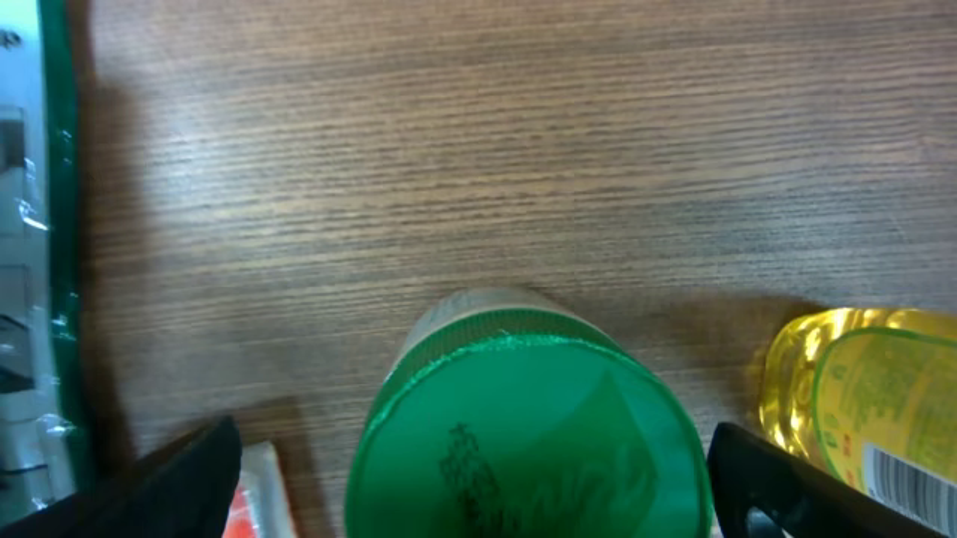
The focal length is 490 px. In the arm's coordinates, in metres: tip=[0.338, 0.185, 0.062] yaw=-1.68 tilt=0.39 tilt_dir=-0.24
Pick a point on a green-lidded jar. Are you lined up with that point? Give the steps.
Green-lidded jar: pixel (515, 396)
Spot straight below the gripper: (472, 446)
Error right in the image ≈ 0.006 m
Error up in the image ≈ 0.015 m
Image right, in the arm's axes = (cos(yaw), sin(yaw)) = (cos(-1.68), sin(-1.68)) = (-0.109, -0.994)
Image up, in the arm's axes = (-sin(yaw), cos(yaw)) = (0.994, -0.109)
Move = error right · image right + error up · image up = 0.006 · (-0.109, -0.994) + 0.015 · (0.994, -0.109) = (0.014, -0.008) m
Goal = tip + move = (0.338, 0.185) + (0.014, -0.008) = (0.352, 0.177) m
Distance to move = √(0.014² + (-0.008)²) = 0.016 m
Lined up (within 0.02 m)? 0.016 < 0.02, so yes
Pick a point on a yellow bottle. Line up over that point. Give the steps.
Yellow bottle: pixel (857, 402)
Spot straight below the gripper: (472, 446)
Error right in the image ≈ 0.108 m
Error up in the image ≈ -0.003 m
Image right, in the arm's axes = (cos(yaw), sin(yaw)) = (cos(-1.68), sin(-1.68)) = (-0.109, -0.994)
Image up, in the arm's axes = (-sin(yaw), cos(yaw)) = (0.994, -0.109)
Move = error right · image right + error up · image up = 0.108 · (-0.109, -0.994) + (-0.003) · (0.994, -0.109) = (-0.015, -0.107) m
Goal = tip + move = (0.338, 0.185) + (-0.015, -0.107) = (0.323, 0.078) m
Distance to move = √((-0.015)² + (-0.107)²) = 0.108 m
Already lined up (within 0.02 m)? 0.108 ≥ 0.02, so no
